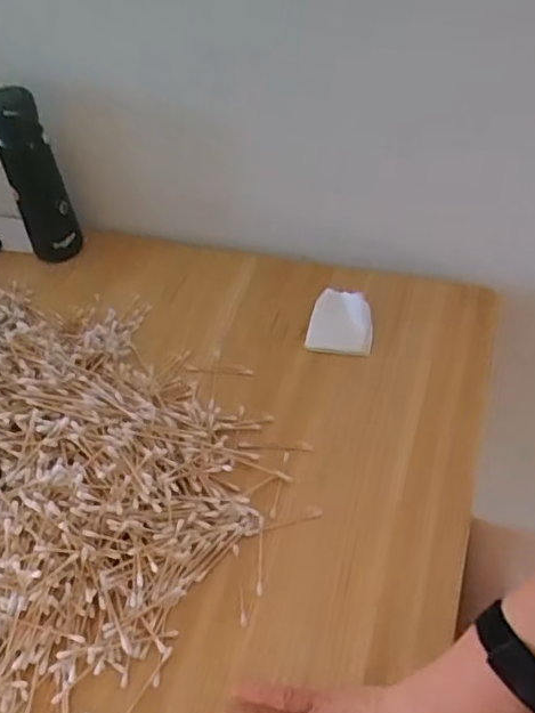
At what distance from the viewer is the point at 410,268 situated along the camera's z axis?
0.677m

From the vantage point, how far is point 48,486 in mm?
493

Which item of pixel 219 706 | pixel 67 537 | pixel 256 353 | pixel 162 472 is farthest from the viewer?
pixel 256 353

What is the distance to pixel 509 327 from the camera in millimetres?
681

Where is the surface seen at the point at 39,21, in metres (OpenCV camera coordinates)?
(-0.229, -0.328, 0.660)

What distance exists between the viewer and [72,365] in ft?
1.968

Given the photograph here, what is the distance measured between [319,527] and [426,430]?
4.79 inches

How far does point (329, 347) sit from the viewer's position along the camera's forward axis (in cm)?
62.1

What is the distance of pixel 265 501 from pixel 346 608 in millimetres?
109

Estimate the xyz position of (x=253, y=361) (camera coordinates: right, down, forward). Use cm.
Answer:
(-1.5, 0.8, 62.5)

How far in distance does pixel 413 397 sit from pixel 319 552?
156 millimetres

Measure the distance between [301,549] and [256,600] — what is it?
0.188 feet

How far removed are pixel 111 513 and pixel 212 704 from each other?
0.165 meters

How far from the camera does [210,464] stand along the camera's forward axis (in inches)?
21.51

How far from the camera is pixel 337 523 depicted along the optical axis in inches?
20.64

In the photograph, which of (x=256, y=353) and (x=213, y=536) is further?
(x=256, y=353)

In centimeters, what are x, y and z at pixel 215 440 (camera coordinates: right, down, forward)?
(-4.8, 7.8, 56.6)

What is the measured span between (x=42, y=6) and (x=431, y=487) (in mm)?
579

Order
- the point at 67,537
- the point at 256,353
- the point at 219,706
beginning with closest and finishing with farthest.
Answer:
the point at 219,706 < the point at 67,537 < the point at 256,353

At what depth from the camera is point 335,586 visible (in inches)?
19.48

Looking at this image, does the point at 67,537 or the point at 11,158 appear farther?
the point at 11,158

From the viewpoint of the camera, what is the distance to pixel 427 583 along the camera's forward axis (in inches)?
19.39

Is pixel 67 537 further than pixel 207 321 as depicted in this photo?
No
